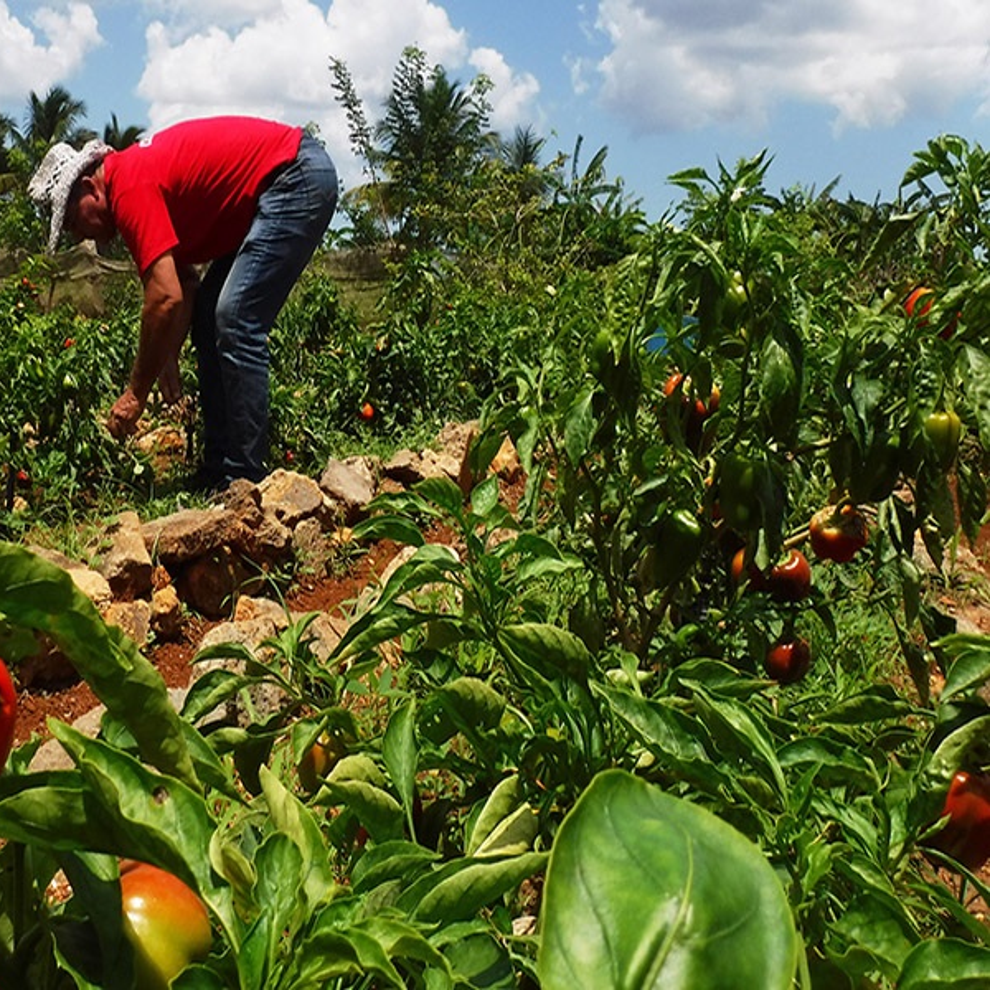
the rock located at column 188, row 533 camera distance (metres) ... 4.58
